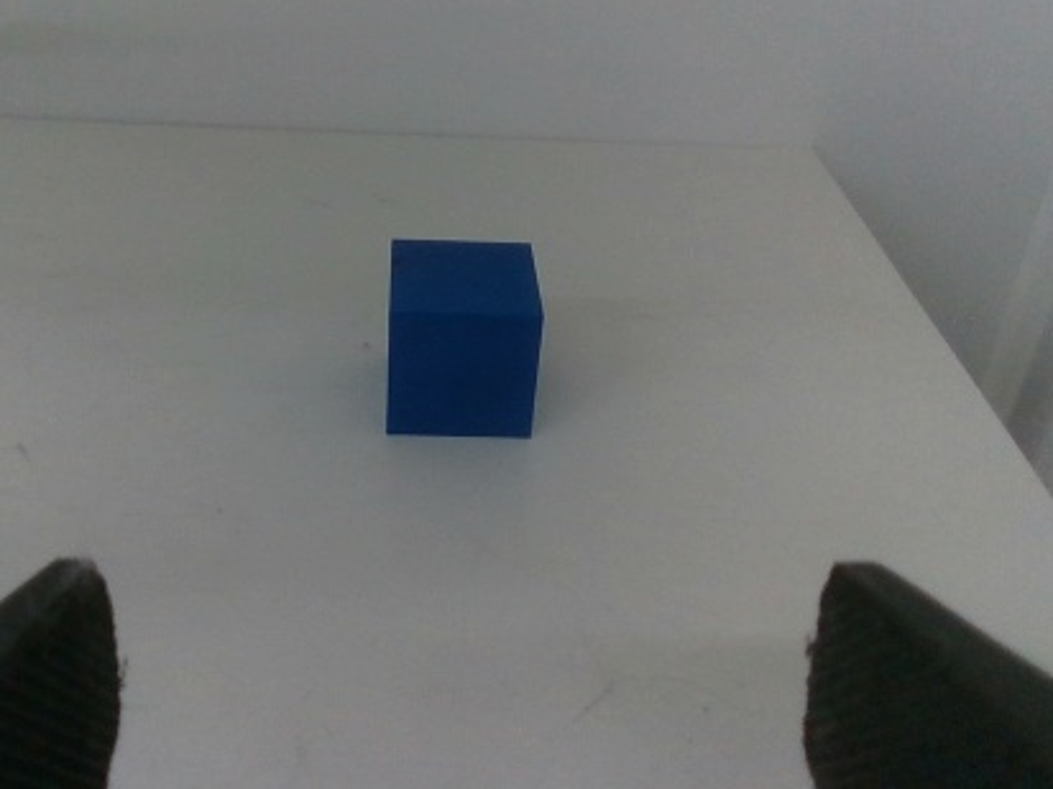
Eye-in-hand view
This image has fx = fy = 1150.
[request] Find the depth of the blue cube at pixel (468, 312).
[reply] 14.7 in
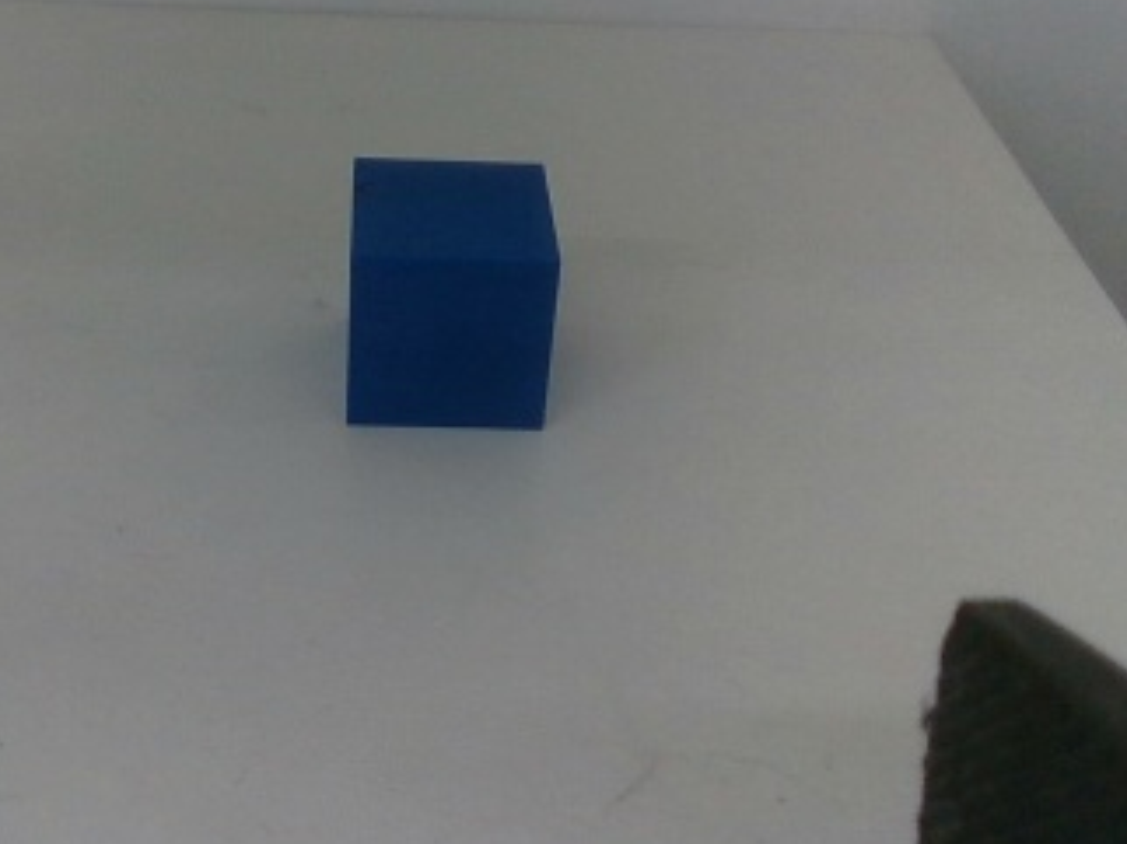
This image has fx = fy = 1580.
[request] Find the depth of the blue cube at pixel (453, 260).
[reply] 14.8 in
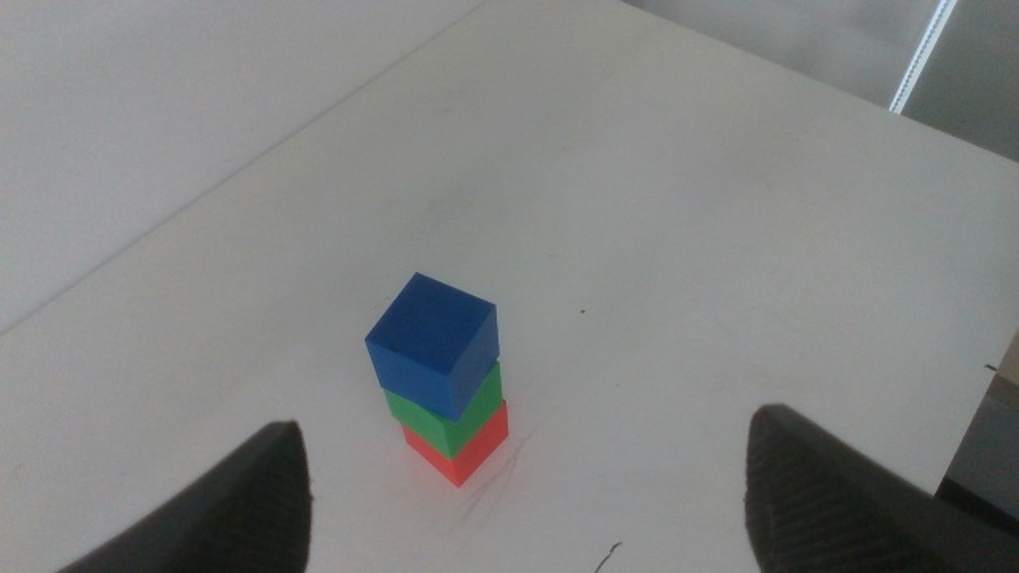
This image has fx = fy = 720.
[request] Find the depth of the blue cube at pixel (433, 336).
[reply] 14.9 in
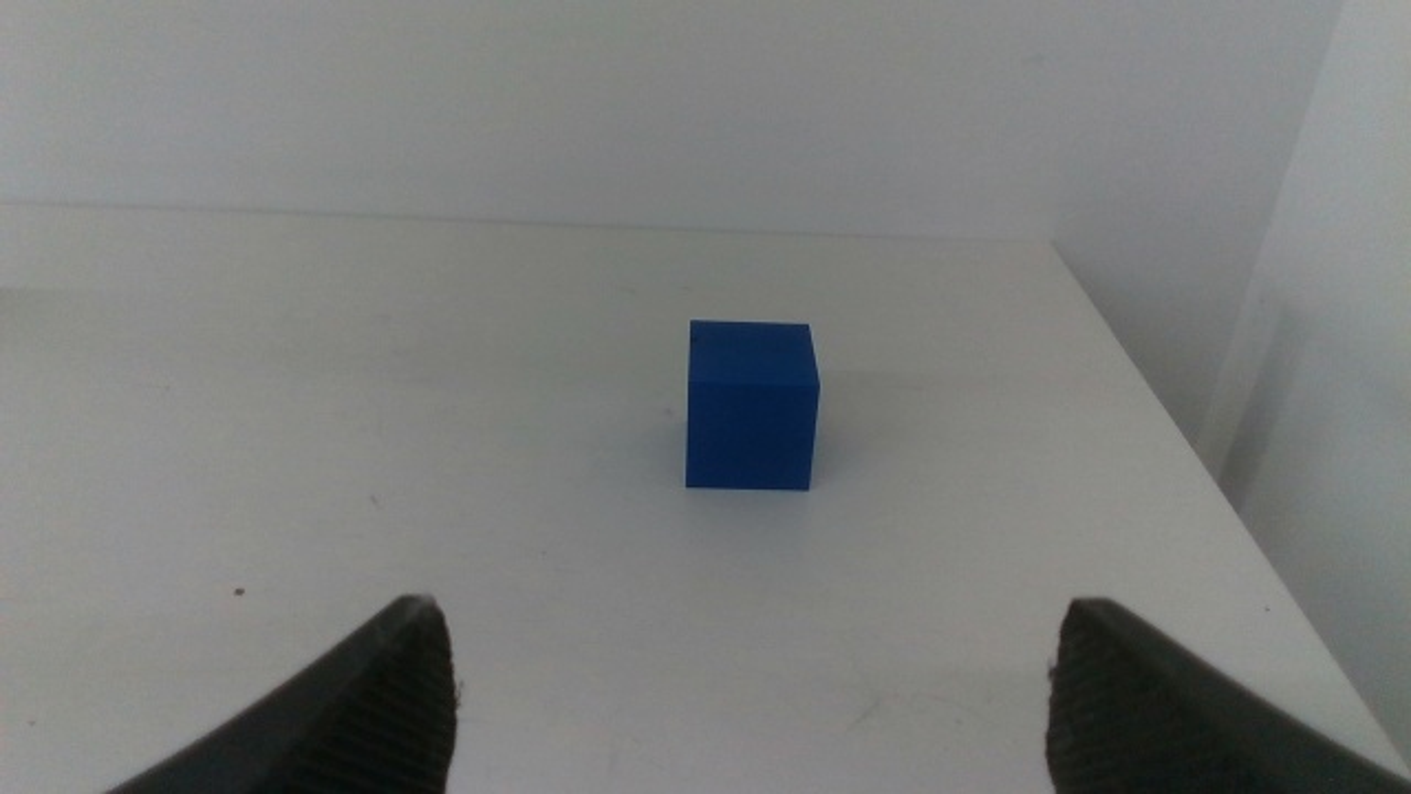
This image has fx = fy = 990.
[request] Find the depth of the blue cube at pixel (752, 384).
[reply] 14.8 in
